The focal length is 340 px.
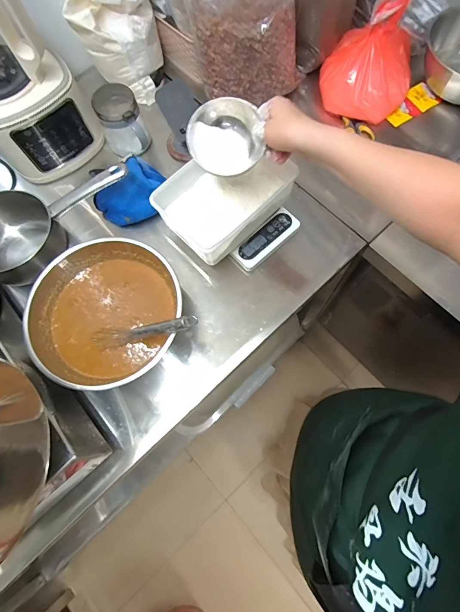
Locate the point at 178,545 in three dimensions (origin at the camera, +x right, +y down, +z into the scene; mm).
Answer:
(-175, 812, 1212)

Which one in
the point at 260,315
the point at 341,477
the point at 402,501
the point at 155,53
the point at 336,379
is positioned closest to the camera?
the point at 402,501

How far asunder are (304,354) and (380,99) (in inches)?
37.53

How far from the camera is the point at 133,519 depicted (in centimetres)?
118.4

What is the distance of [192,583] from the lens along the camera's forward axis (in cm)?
118.8

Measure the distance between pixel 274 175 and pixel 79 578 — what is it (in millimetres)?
1454

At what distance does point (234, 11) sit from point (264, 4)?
56mm

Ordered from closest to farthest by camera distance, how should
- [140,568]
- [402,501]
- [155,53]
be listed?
[402,501] < [155,53] < [140,568]

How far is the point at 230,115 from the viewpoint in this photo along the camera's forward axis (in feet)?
1.502

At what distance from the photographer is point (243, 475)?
1.293 metres

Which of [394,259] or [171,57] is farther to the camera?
[171,57]

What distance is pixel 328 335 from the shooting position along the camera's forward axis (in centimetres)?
137.2

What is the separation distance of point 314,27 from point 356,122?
7.96 inches

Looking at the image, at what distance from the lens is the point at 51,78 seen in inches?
22.89

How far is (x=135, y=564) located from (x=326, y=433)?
0.947m

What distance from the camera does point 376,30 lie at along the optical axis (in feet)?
2.092

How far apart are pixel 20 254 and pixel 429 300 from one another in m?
0.751

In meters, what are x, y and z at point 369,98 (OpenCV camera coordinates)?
(0.283, -0.423, 0.672)

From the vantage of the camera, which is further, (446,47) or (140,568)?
(140,568)

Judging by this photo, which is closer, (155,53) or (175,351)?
(175,351)

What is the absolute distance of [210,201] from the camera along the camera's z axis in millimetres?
571

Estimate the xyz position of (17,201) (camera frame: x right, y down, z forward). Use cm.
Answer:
(-36.9, -18.2, 60.2)

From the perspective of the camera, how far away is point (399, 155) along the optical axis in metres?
0.362
